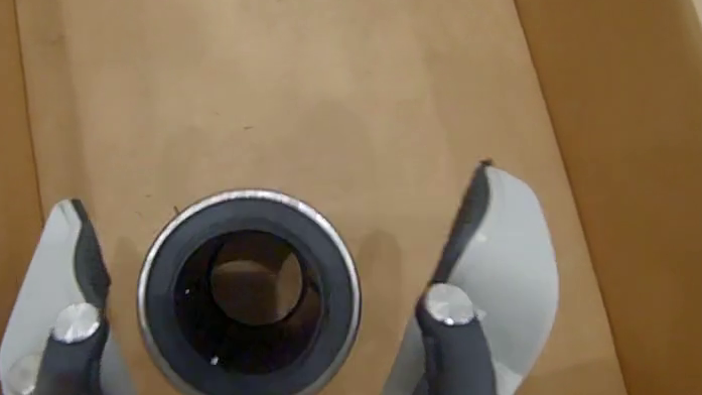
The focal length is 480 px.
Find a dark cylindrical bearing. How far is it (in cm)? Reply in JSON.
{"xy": [246, 287], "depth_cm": 17.6}
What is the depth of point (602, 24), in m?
0.153
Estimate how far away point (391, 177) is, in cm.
18.2
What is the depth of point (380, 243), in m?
0.179
